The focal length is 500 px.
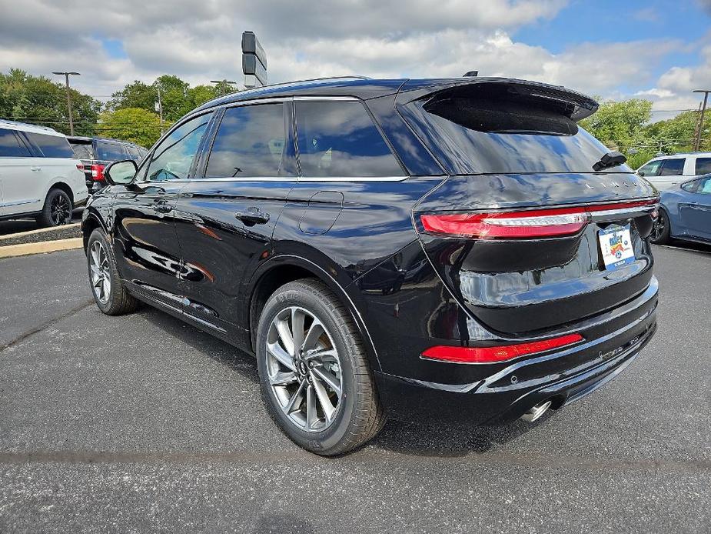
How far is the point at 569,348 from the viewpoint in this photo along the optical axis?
6.46ft

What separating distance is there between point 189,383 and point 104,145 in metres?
11.7

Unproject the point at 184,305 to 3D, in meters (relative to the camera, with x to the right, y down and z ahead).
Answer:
(-1.13, 0.26, 3.30)

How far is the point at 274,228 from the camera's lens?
7.92 ft

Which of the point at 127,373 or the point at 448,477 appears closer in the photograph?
the point at 448,477

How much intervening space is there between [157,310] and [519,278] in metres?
3.81

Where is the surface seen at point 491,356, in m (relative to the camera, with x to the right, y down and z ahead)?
(0.50, 0.33, 1.81)

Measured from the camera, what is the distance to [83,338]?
397 cm

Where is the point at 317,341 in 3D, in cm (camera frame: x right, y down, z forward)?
(-18, 35, 233)

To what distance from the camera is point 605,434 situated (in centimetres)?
259

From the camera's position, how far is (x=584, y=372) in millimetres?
2045

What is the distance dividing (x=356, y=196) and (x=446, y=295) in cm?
62

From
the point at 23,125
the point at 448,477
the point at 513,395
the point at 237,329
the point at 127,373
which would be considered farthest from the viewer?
the point at 23,125

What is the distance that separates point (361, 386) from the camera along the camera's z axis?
2080 mm

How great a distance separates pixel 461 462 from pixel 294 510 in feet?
2.71

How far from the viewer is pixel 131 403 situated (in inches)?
114

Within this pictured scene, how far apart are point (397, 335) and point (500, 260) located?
0.48 metres

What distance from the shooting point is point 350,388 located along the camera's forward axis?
6.93ft

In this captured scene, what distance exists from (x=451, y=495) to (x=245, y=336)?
1.36 m

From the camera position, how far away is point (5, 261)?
7.00 m

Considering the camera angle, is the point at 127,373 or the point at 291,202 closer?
the point at 291,202

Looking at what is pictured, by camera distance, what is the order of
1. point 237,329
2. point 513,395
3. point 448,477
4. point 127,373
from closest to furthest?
point 513,395 → point 448,477 → point 237,329 → point 127,373

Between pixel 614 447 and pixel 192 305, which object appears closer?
pixel 614 447
